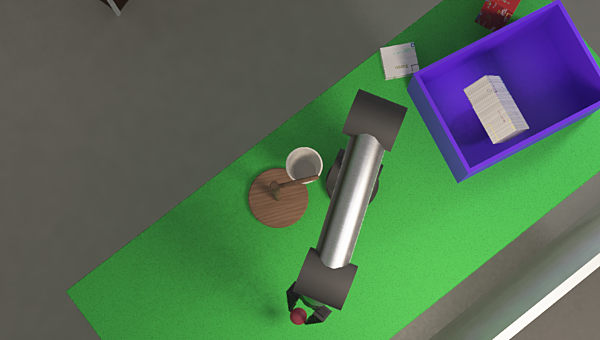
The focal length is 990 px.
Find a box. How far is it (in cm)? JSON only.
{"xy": [399, 61], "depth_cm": 239.9}
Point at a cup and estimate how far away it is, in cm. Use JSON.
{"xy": [303, 163], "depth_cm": 230.1}
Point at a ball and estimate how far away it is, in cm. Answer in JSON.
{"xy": [298, 316], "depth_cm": 222.8}
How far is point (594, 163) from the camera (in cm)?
238.5
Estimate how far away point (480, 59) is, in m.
2.422
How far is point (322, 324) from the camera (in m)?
2.340
